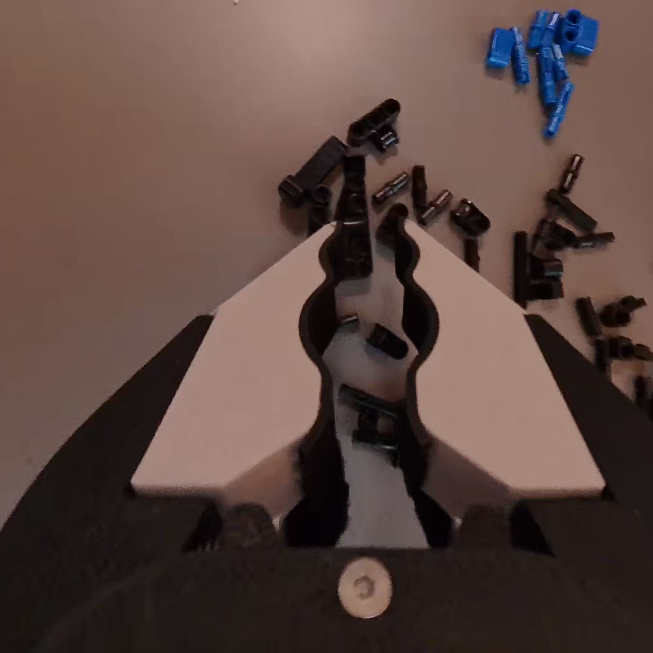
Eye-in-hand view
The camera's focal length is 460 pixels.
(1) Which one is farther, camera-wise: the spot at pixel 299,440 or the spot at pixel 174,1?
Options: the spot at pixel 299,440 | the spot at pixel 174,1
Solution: the spot at pixel 174,1
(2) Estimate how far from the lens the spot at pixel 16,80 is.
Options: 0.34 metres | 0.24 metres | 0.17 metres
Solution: 0.17 metres
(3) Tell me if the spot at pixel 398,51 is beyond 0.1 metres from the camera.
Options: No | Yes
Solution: Yes
